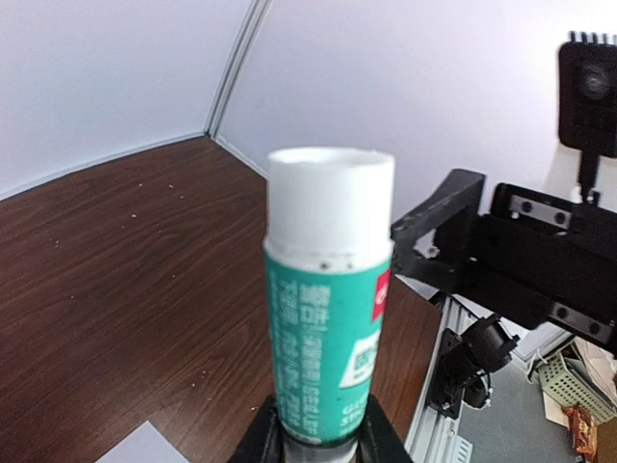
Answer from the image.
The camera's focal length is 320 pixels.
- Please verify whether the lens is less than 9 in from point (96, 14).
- Nope
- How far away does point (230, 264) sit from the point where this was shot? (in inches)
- 19.6 in
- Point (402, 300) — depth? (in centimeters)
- 62.9 cm
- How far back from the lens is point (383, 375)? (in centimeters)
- 46.8 cm
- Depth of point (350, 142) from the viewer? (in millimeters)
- 671 mm
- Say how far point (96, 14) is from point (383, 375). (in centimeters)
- 72.8 cm
